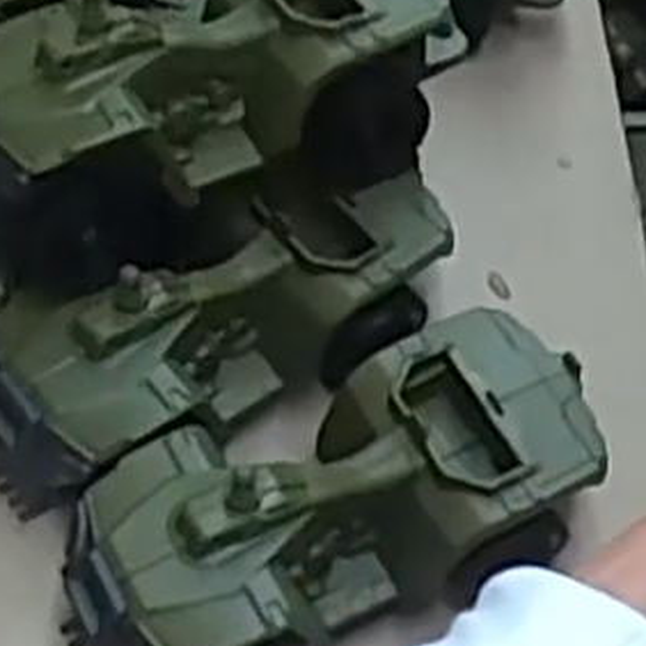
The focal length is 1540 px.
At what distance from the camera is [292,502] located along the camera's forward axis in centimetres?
49.4

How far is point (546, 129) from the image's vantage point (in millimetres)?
686

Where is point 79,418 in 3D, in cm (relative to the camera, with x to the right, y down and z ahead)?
(-8.3, 3.2, 52.2)

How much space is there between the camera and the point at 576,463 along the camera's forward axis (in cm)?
51.8

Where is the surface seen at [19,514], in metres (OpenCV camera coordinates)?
(-0.111, 0.070, 0.559)

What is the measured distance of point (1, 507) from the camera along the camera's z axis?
561 millimetres

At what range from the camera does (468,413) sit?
1.784ft

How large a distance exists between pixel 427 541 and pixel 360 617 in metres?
0.040

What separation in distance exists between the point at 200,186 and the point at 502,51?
8.72 inches

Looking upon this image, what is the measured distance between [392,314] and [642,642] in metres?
0.262

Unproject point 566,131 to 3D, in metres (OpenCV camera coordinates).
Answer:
(0.109, -0.085, 0.687)

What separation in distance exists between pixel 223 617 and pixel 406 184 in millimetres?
186

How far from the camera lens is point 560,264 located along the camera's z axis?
645 mm

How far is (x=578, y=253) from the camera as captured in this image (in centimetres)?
65.1

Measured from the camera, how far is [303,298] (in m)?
0.566

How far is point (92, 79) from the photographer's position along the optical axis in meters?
0.514
